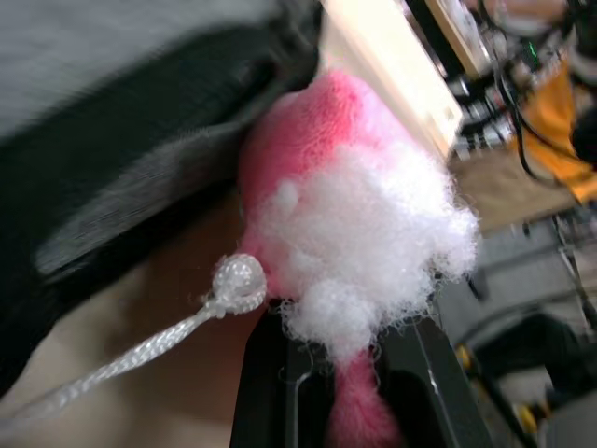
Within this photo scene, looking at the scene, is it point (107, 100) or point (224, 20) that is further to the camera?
point (224, 20)

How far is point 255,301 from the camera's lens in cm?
7.1

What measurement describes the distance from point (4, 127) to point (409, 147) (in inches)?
3.06

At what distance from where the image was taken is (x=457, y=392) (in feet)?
0.188

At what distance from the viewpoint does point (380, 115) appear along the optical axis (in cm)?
8.8

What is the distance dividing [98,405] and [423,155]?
0.093 meters

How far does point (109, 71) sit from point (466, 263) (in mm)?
80

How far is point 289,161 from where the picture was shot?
3.16 inches

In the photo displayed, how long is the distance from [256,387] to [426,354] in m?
0.029

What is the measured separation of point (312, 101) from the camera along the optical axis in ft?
0.283

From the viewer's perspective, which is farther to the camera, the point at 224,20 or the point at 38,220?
the point at 224,20

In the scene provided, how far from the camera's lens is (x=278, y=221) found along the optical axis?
7.4cm

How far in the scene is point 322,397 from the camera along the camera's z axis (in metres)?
0.062

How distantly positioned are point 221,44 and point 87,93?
0.040 meters

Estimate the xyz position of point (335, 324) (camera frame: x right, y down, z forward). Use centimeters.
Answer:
(0.6, 1.7, 6.2)

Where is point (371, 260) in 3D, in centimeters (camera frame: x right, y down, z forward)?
(1.3, 0.7, 6.5)

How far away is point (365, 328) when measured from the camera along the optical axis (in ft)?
0.203

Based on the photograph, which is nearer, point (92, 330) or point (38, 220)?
point (38, 220)

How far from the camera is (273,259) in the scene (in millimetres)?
71

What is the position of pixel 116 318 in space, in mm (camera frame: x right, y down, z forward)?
(-44, 23, 87)

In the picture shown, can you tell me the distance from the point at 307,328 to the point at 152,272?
5.4 cm
